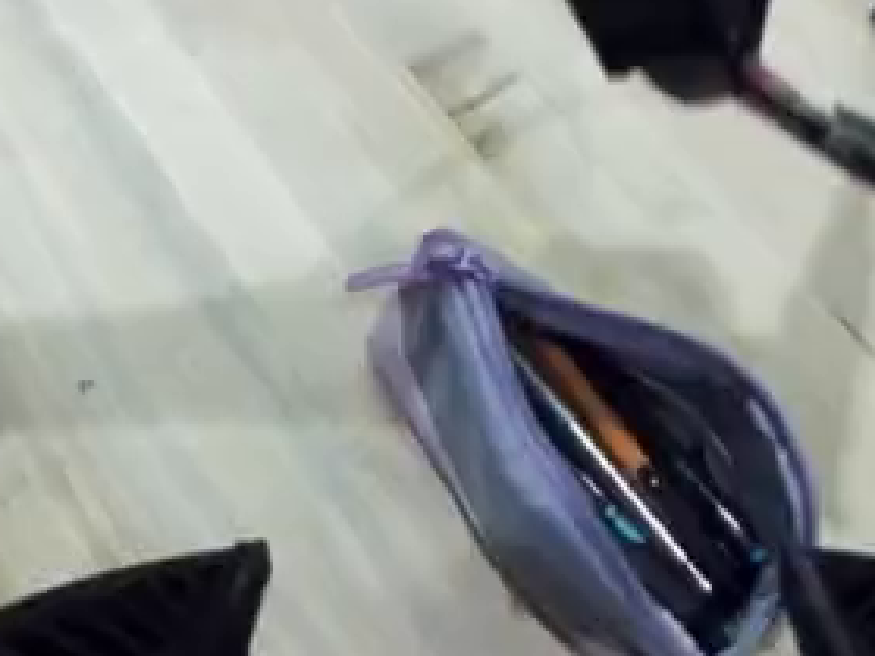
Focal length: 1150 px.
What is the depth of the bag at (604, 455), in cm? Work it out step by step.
Physical size ≈ 20.8 cm
Edge pixels: (409, 260), (773, 624)
Size in pixels = √((773 − 409)² + (624 − 260)²) = 515 px
Distance from the camera = focal length × physical size / size in pixels = 1150 × 20.8 / 515 = 46.4 cm
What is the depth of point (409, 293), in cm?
49.1
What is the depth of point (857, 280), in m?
0.56
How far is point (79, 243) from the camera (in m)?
0.55
